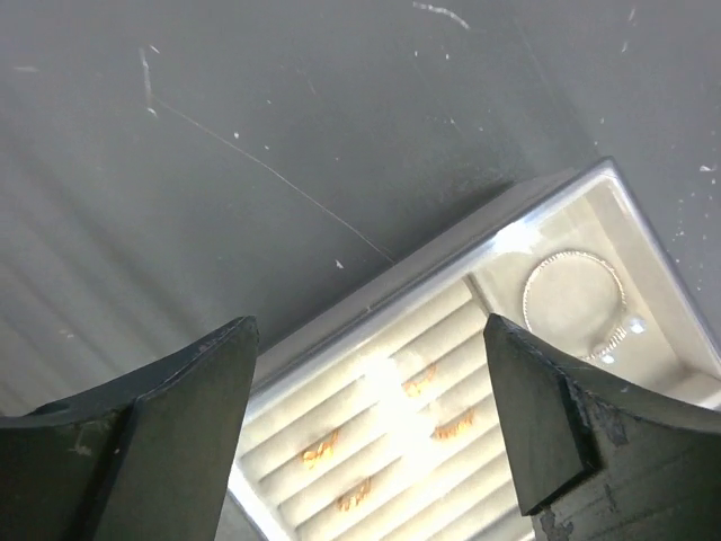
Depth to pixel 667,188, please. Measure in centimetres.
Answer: 31.2
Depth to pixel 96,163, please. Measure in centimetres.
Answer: 27.7
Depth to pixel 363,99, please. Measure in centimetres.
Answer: 28.9
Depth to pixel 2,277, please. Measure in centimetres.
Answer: 27.8
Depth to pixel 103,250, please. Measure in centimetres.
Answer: 28.2
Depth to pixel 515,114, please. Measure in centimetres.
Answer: 29.8
